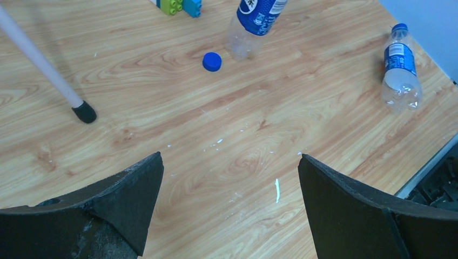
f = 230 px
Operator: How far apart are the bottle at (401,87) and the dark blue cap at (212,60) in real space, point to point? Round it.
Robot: 33 centimetres
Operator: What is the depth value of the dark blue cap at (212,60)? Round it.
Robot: 37 centimetres
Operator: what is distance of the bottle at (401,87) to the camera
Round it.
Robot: 41 centimetres
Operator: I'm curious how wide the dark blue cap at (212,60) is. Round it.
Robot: 3 centimetres
